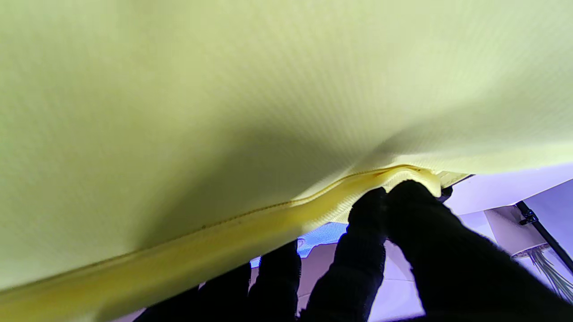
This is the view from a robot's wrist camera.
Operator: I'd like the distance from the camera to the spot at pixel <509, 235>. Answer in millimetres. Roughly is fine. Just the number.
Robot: 698
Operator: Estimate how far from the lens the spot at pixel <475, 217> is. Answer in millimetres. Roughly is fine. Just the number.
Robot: 719
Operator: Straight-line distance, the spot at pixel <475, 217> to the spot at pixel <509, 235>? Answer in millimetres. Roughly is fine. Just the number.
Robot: 98
